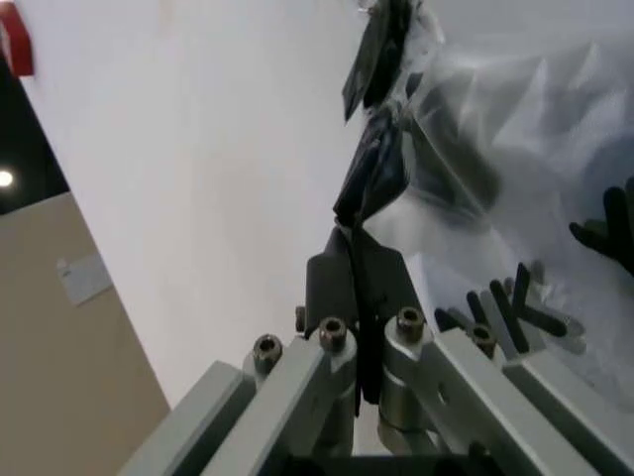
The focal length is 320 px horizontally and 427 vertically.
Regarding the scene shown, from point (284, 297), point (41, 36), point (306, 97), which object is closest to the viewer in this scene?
point (306, 97)

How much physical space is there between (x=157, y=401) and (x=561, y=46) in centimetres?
199.6

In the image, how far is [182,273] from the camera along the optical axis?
53.8cm

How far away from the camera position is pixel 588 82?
6.49 inches

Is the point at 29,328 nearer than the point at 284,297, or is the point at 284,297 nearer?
the point at 284,297

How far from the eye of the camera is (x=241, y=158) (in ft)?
1.250

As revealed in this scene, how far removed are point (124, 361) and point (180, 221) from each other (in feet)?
5.124

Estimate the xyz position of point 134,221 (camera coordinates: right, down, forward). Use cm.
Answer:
(-33.9, -2.4, 60.1)

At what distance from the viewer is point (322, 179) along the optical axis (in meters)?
0.315

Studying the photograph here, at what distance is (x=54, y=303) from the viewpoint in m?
1.649

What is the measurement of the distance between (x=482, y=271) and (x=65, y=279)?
2093 millimetres

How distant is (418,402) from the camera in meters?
0.089

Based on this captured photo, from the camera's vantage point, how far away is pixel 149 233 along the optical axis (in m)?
0.576

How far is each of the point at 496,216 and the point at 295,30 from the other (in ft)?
0.683

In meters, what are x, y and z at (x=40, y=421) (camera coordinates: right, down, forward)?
(-1.281, 0.640, 1.480)

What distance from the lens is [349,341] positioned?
9.0 cm

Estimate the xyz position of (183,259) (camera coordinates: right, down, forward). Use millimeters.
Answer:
(-214, 25, 524)

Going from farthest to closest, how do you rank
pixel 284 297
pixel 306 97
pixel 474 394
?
1. pixel 284 297
2. pixel 306 97
3. pixel 474 394

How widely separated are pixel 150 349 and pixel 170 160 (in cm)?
38.8

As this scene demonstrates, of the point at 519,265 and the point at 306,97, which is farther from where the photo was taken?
the point at 306,97

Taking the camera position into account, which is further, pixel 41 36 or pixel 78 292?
pixel 78 292

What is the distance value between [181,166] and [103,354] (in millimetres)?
1624

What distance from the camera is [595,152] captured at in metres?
0.163
